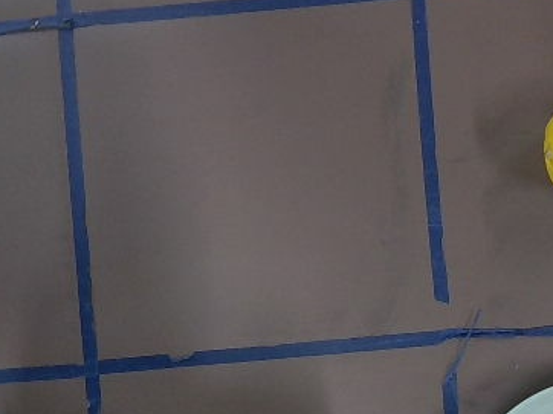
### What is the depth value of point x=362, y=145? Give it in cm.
49.1 centimetres

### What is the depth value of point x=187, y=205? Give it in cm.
49.9 centimetres

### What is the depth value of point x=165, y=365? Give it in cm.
49.5 centimetres

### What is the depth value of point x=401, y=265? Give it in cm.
48.5 centimetres

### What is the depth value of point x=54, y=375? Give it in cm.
50.1 centimetres

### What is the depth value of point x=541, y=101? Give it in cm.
48.3 centimetres

